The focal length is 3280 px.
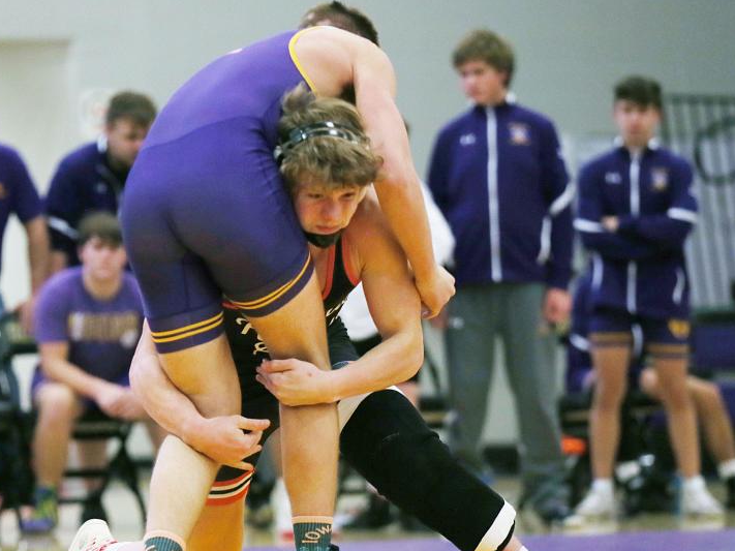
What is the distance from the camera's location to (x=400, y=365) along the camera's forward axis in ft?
21.4

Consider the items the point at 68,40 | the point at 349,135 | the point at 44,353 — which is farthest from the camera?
the point at 68,40

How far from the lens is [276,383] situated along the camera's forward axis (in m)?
6.15

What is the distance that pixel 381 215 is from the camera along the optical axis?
654 centimetres

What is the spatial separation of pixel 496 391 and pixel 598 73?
2.52 metres

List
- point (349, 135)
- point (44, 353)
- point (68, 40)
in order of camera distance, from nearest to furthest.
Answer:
point (349, 135) < point (44, 353) < point (68, 40)

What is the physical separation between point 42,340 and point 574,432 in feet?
10.7

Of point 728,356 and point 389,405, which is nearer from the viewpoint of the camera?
point 389,405

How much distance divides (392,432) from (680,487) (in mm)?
8932

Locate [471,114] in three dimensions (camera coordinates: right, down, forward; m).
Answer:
(0.46, -0.71, 14.45)

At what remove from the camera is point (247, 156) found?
603cm

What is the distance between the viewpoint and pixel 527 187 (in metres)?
14.3

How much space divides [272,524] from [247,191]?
28.1 feet

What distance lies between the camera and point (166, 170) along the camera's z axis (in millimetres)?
6036

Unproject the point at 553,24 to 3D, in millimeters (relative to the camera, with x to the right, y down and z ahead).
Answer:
(1353, -1827, 23913)

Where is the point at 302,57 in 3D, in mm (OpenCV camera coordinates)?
(-128, -427, 6436)

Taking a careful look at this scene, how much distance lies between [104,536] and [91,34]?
14320 mm

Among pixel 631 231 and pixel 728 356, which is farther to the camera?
pixel 728 356

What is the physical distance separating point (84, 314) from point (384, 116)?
7808 millimetres

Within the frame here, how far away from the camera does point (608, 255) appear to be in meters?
14.9

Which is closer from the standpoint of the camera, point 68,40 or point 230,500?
point 230,500

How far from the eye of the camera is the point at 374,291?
259 inches

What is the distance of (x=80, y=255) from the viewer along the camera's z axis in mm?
15388
